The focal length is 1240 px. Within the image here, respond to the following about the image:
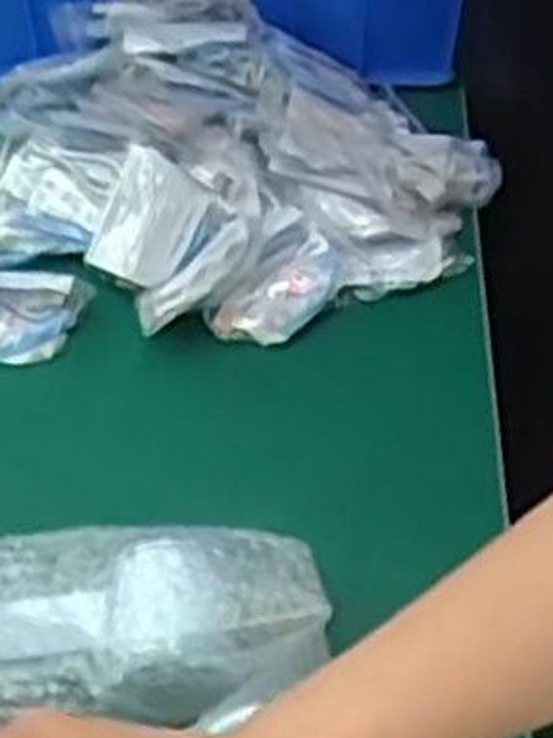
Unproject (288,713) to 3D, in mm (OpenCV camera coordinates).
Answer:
(4, 112, 420)

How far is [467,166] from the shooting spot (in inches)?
28.10

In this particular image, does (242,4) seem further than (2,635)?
Yes

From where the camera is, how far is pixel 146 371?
67.1 cm

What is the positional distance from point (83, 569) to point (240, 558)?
7.4 centimetres

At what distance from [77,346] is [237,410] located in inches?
3.66

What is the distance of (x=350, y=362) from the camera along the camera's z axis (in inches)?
26.97

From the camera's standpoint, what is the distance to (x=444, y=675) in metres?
0.408

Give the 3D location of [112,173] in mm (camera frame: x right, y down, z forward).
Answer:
(-91, -109, 684)

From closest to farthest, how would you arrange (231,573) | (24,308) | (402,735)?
(402,735) → (231,573) → (24,308)

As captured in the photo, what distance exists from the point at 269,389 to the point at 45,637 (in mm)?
205

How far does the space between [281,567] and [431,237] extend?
0.236m

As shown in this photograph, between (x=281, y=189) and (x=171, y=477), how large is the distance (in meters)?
0.169

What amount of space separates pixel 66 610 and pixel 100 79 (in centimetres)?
31.3

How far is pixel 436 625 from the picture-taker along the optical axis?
0.414 metres

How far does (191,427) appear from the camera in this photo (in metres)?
0.681

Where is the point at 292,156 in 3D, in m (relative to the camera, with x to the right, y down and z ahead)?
(0.009, -0.116, 0.675)

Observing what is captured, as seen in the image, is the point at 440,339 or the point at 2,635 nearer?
the point at 2,635

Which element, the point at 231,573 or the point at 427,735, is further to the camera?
the point at 231,573

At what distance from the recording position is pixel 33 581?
0.552 meters

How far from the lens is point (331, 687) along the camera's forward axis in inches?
16.53

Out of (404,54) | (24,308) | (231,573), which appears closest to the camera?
(231,573)

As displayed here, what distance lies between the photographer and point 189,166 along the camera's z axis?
689mm
